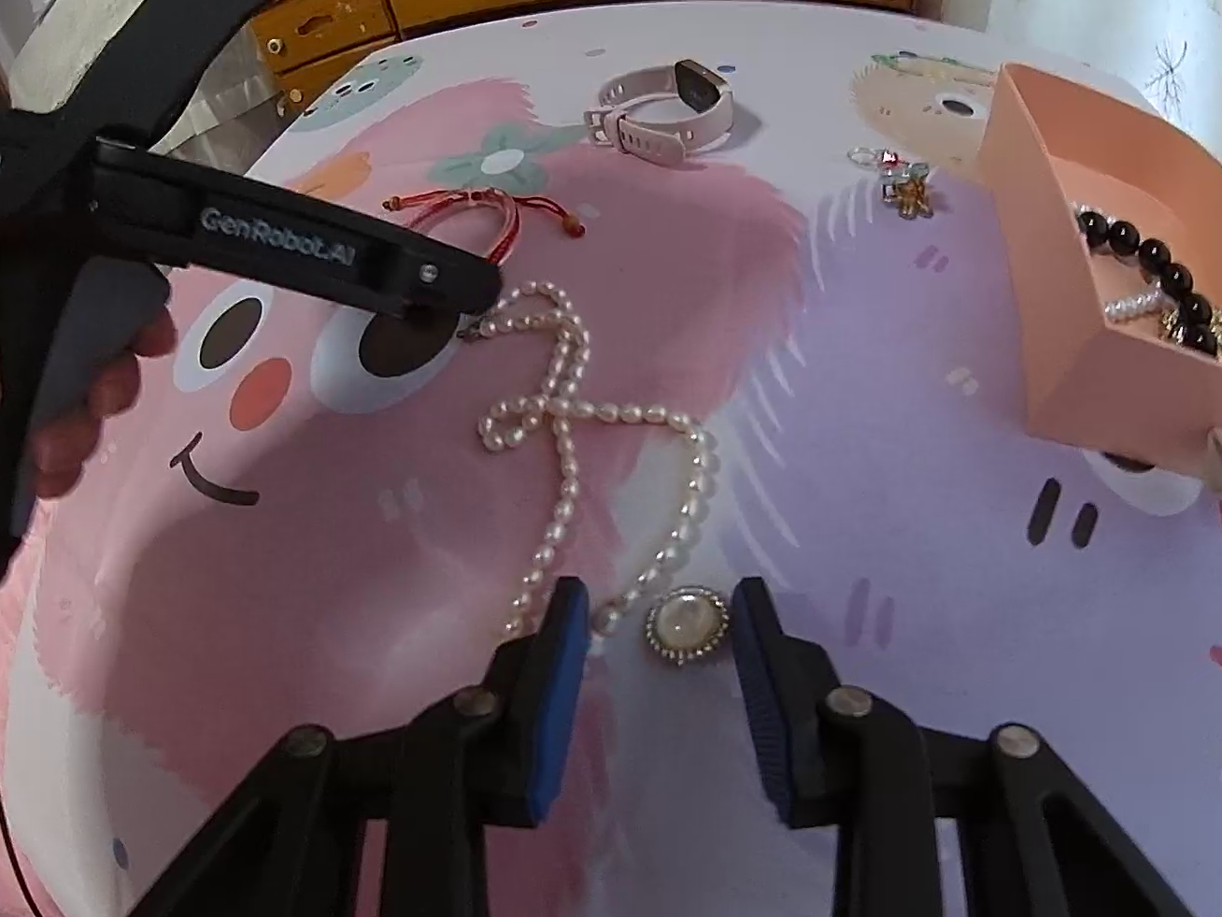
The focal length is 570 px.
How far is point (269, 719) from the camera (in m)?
0.124
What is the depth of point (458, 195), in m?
0.221
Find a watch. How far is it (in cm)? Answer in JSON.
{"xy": [664, 143], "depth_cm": 20.8}
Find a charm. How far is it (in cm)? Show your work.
Pixel: (685, 624)
Opposite edges: (661, 597), (714, 650)
Apparent size = √((714 − 661)² + (650 − 597)²) = 75 px
True size ≈ 1.8 cm
Distance from the camera = focal length × true size ÷ apparent size = 570 × 1.8 ÷ 75 = 13.7 cm
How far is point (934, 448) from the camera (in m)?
0.145
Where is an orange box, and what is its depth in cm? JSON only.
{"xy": [1115, 388], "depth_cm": 11.4}
